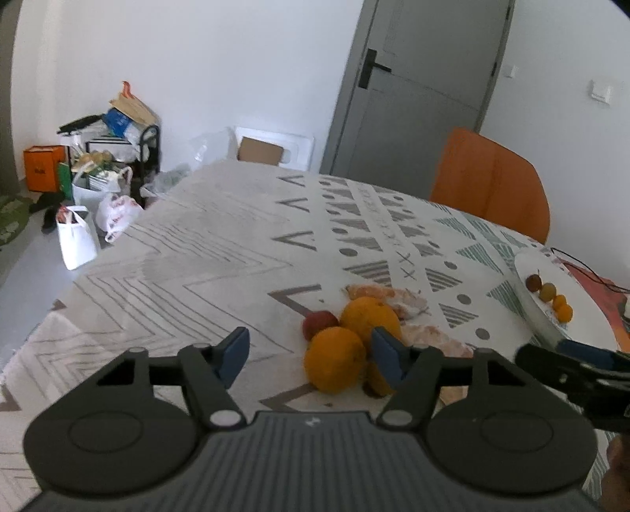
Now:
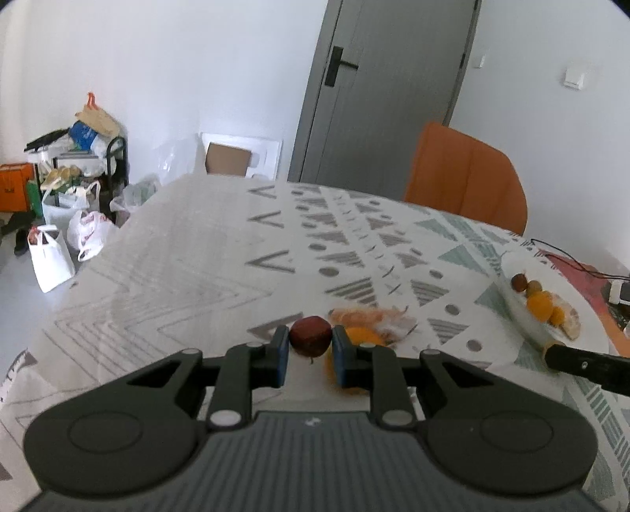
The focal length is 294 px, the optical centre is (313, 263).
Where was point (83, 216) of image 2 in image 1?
[113, 199]
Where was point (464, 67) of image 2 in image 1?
[495, 76]
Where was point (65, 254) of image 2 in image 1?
[93, 234]
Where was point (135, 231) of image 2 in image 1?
[168, 205]
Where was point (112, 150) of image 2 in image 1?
[146, 138]
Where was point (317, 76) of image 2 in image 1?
[351, 77]
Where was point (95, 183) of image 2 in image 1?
[127, 169]
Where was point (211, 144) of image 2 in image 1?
[244, 138]
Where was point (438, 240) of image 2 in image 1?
[457, 236]
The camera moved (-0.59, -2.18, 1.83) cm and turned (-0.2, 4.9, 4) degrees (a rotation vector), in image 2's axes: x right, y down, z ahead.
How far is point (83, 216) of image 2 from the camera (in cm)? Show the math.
Same point in image 1: (113, 199)
Lens distortion: too large to triangulate
Depth ≈ 107.8 cm
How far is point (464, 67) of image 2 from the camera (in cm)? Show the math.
Same point in image 1: (495, 76)
Lens distortion: too large to triangulate
Depth ≈ 131.6 cm
